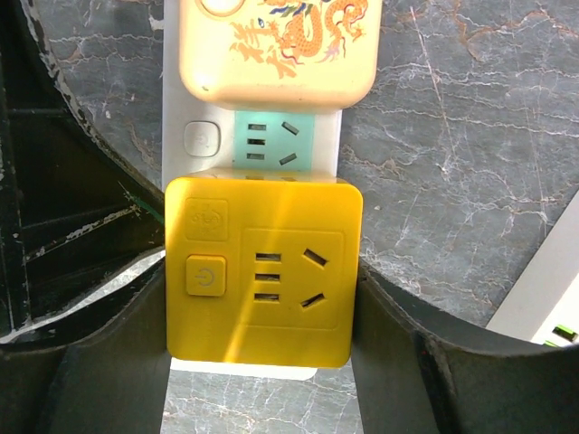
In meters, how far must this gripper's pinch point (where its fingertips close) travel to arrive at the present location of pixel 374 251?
0.084

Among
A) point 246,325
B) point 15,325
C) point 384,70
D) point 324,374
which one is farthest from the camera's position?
point 324,374

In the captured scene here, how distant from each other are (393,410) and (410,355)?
0.065 ft

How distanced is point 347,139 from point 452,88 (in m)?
0.056

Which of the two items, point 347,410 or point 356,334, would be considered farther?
point 347,410

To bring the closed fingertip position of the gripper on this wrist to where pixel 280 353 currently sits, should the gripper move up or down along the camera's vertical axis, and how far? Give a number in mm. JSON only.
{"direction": "down", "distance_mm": 26}

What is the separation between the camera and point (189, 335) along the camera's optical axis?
0.120 metres

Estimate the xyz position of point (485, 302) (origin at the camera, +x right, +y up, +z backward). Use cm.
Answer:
(10.6, -4.7, -21.9)

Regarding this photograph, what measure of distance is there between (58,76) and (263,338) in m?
0.093

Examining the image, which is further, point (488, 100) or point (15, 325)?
point (488, 100)

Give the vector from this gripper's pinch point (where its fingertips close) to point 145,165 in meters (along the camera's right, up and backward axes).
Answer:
(-0.065, 0.044, -0.051)

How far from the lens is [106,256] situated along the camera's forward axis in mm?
138

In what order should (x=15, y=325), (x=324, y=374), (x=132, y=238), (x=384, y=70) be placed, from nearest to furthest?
(x=15, y=325), (x=132, y=238), (x=384, y=70), (x=324, y=374)

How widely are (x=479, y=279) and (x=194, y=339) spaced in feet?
0.535

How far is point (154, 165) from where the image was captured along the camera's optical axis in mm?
200

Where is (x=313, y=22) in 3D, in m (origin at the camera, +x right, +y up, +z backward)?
(0.006, 0.053, -0.106)

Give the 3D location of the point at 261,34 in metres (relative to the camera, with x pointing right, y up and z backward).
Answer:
(-0.008, 0.050, -0.106)

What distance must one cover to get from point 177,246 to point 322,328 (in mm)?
51

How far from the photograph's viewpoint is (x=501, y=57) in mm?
194

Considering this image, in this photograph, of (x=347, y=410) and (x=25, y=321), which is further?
(x=347, y=410)

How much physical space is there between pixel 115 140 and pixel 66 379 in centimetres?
16.1

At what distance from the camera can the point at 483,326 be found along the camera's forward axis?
8.73 inches

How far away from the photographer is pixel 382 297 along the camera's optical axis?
10.3cm

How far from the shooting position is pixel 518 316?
0.204 metres

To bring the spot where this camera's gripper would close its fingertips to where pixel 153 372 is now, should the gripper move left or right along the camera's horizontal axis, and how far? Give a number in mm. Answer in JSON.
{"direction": "left", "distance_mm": 27}

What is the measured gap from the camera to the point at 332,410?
230 millimetres

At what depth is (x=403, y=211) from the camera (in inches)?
8.19
